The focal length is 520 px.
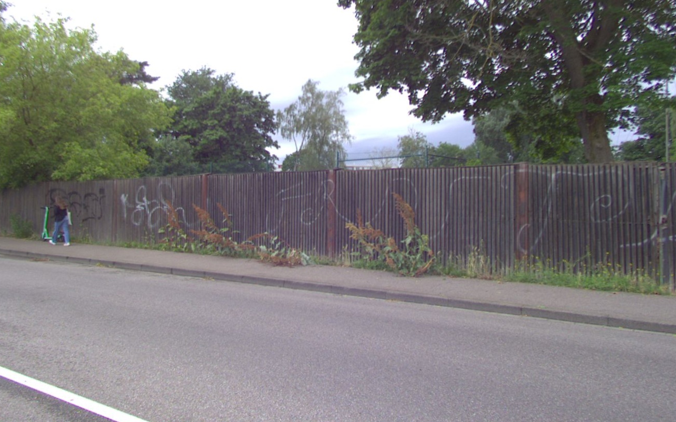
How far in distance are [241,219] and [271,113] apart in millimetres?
56194

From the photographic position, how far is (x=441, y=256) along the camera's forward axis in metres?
10.3

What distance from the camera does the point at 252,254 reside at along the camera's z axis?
11971 mm

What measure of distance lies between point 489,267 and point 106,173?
12606 mm

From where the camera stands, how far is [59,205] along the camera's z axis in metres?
15.0

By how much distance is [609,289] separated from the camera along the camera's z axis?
863cm

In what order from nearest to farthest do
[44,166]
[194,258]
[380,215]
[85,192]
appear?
[380,215]
[194,258]
[85,192]
[44,166]

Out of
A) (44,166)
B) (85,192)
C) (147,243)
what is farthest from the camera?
(44,166)

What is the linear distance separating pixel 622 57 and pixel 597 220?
7.80m

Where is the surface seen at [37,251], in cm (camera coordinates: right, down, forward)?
(-872, 118, 1424)

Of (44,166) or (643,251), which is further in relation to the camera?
(44,166)

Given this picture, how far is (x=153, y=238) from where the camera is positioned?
14.7 metres

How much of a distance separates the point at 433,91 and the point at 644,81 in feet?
20.0

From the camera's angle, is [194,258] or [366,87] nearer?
[194,258]

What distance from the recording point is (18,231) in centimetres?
1770

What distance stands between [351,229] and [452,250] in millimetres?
1957

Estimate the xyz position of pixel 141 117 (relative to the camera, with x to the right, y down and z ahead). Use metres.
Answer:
(-7.50, -3.46, 18.93)

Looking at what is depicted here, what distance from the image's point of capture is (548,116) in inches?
790

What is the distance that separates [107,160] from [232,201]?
23.4 ft

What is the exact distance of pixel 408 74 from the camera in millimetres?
17069

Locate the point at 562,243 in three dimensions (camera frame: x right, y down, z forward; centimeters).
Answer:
(382, 52, 934)

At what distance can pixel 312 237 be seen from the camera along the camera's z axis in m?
11.9

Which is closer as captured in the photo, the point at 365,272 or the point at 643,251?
the point at 643,251
